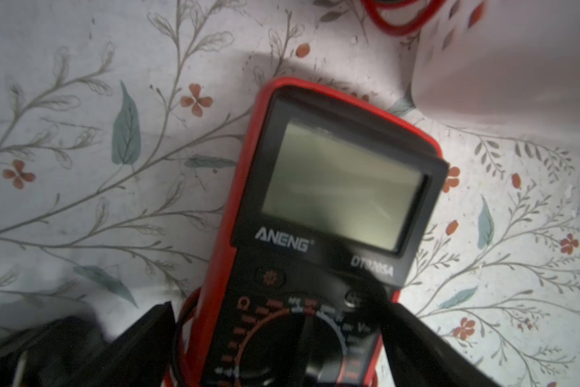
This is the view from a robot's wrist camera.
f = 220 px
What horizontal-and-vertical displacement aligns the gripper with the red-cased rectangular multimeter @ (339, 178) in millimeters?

right: 26, then up: 52

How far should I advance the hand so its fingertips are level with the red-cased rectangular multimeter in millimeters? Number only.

18

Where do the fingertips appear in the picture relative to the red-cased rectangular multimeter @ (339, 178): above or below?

below

